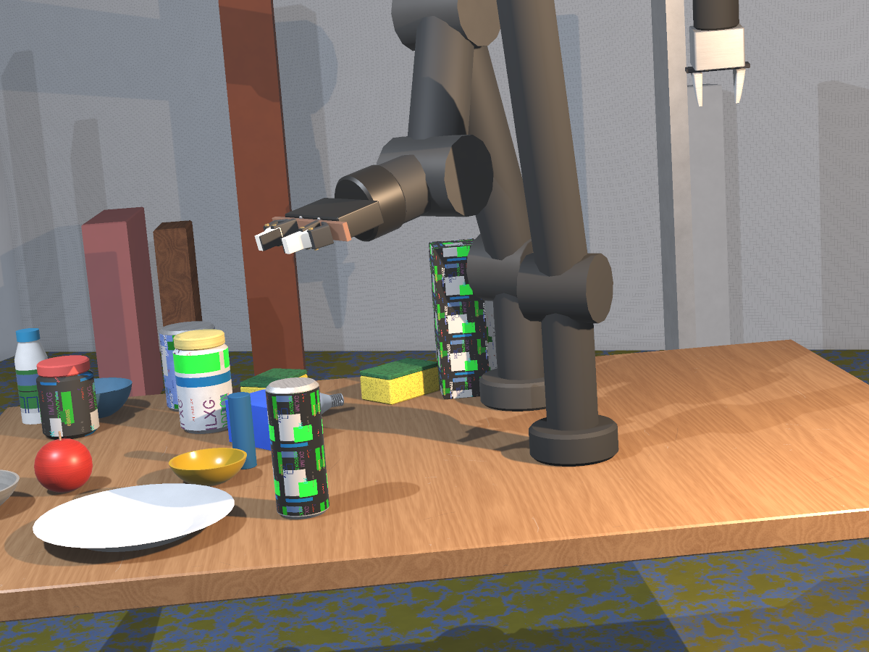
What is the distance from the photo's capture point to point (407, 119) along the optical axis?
512.7 cm

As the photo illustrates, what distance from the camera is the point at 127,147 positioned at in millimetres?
5498

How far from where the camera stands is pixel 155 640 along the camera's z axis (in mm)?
2761

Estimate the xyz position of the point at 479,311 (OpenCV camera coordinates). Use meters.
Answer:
(0.059, -0.019, 1.832)

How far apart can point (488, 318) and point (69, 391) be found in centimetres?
55.4

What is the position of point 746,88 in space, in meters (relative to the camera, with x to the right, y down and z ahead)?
(1.043, -0.796, 4.742)

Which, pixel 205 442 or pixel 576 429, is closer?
pixel 576 429

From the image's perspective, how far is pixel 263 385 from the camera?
6.256ft

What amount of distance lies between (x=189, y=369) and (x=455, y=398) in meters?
0.348

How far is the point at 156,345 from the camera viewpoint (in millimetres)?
4866

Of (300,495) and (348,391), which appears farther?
(348,391)

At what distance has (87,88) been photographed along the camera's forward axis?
18.044 ft

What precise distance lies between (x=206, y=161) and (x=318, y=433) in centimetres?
414.2

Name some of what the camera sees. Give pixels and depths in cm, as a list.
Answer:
- sponge (399, 381): 184.6 cm
- jar (66, 397): 176.9 cm

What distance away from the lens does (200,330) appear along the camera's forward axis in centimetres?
179.0

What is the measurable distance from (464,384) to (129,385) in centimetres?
44.9

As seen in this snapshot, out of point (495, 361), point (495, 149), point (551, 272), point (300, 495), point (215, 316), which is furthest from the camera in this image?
point (215, 316)

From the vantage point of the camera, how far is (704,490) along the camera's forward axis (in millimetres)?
1407
